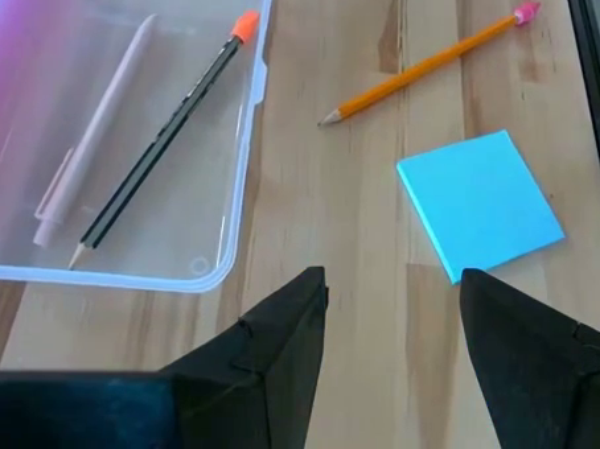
If the dark pencil at <246, 25> were shoved straight toward the orange pencil at <522, 17>, which way would it slide in the camera's view, left or right?
(A) right
(B) left
Answer: (A)
Dragging a cursor across the photo from the right edge to the left edge, which would it pass first, the dark pencil at <246, 25> or the orange pencil at <522, 17>?
(A) the dark pencil
(B) the orange pencil
Answer: (B)
